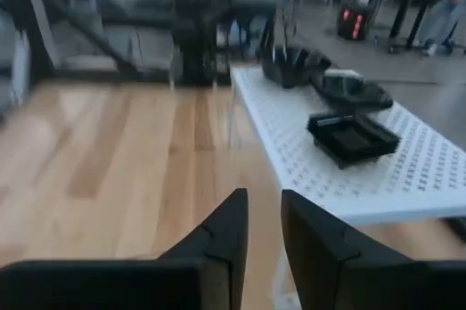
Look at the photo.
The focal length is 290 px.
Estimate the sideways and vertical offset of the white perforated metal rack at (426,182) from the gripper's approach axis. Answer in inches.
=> right 6.3, then down 2.4
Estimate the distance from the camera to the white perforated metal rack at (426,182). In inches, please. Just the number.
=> 10.2
